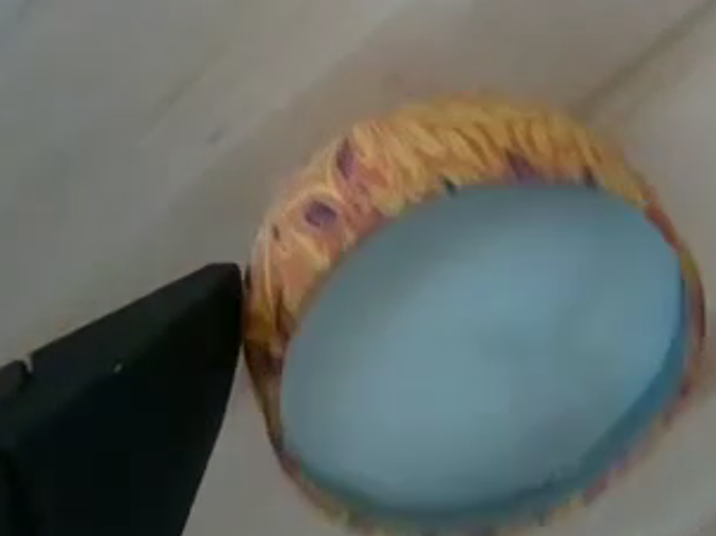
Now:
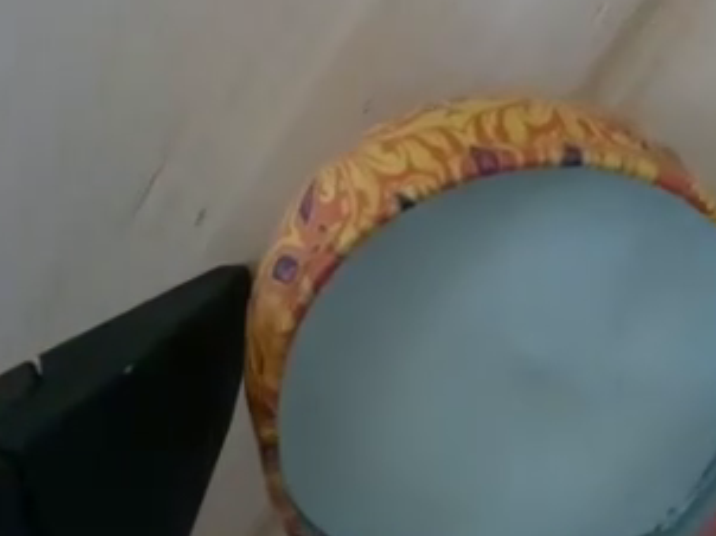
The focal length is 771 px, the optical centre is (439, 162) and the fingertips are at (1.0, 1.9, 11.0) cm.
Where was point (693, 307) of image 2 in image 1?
[626, 309]
